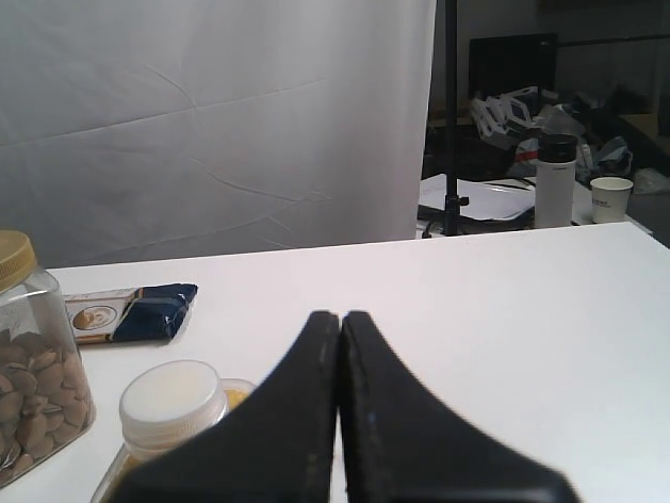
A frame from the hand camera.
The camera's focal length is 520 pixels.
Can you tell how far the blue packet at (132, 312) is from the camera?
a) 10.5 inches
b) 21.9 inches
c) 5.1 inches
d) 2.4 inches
b
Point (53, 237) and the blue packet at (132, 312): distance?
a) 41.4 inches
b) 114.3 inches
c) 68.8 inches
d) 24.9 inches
d
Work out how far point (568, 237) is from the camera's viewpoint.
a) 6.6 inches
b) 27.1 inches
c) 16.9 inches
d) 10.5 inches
b
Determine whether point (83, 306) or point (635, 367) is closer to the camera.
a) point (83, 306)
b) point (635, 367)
b
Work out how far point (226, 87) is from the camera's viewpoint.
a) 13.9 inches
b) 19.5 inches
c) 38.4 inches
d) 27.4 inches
c
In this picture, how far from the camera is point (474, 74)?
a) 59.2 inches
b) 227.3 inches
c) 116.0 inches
c
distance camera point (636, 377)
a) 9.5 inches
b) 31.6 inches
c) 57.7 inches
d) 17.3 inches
d
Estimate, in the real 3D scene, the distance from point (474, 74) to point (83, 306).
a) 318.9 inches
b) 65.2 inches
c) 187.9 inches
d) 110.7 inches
d
